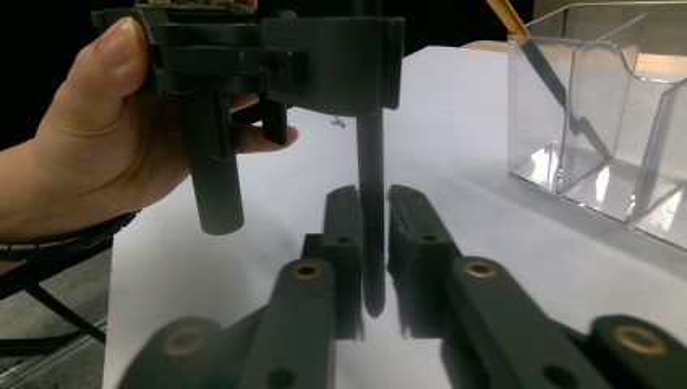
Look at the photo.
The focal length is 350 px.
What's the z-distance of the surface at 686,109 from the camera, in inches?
5.8
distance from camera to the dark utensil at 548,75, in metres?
0.194
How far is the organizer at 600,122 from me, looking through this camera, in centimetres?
18.1
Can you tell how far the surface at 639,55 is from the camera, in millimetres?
199
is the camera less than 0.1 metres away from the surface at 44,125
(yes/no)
no
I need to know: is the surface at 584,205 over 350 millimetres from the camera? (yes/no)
no
